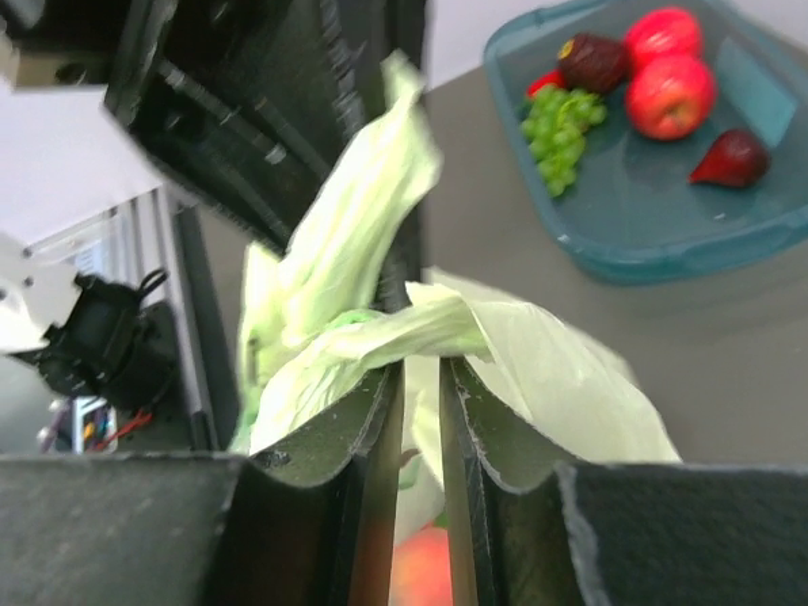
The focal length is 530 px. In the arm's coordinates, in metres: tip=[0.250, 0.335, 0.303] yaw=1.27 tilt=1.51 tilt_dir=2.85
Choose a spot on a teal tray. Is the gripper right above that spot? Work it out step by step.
Teal tray: at (651, 263)
Where the gripper would land: (420, 357)
Error right in the image ≈ 0.127 m
Error up in the image ≈ 0.168 m
Image right, in the arm's axes = (cos(yaw), sin(yaw)) = (cos(1.27), sin(1.27)) = (0.296, 0.955)
Image up, in the arm's axes = (-sin(yaw), cos(yaw)) = (-0.955, 0.296)
Move = error right × image right + error up × image up = 0.127 × (0.296, 0.955) + 0.168 × (-0.955, 0.296) = (-0.123, 0.171) m
Goal = tip + move = (0.250, 0.335) + (-0.123, 0.171) = (0.127, 0.506) m
Length of the move = √((-0.123)² + 0.171²) = 0.211 m
Lined up (within 0.02 m)? 0.211 ≥ 0.02, so no
